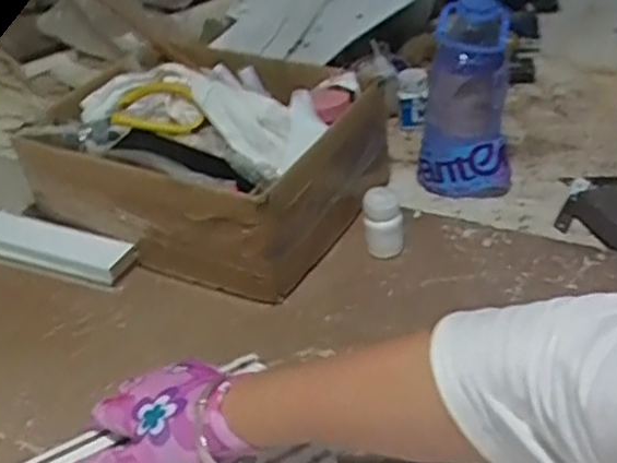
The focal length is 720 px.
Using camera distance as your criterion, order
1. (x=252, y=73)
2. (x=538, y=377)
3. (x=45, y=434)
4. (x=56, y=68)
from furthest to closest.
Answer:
(x=56, y=68) > (x=252, y=73) > (x=45, y=434) > (x=538, y=377)

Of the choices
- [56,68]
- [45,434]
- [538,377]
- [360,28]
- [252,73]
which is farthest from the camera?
[56,68]

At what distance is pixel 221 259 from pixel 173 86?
21.2 centimetres

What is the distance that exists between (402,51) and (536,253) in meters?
0.495

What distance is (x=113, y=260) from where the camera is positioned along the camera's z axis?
0.728 m

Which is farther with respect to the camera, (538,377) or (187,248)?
(187,248)

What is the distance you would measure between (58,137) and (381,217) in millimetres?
339

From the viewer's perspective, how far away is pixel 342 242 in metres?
0.737

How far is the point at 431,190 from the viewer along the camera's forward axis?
2.733 feet

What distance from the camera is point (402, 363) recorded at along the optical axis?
39.3 cm

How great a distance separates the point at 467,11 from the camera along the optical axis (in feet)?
2.434

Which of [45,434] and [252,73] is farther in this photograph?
[252,73]

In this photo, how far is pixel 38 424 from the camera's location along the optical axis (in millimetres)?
609

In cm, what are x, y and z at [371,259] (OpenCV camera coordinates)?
(6.5, 2.8, 72.9)

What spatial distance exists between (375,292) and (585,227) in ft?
0.752

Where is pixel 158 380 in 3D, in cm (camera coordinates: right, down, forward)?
(-10.7, 10.7, 52.0)

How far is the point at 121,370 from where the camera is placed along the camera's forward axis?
0.650 meters

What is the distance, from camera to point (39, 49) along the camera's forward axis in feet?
3.868

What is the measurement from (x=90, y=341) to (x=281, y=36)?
553 millimetres

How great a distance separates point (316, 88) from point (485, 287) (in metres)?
0.301

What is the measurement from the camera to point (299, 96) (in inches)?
29.19

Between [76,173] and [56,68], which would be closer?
[76,173]

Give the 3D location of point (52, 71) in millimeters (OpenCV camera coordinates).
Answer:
(-414, -260, 1188)
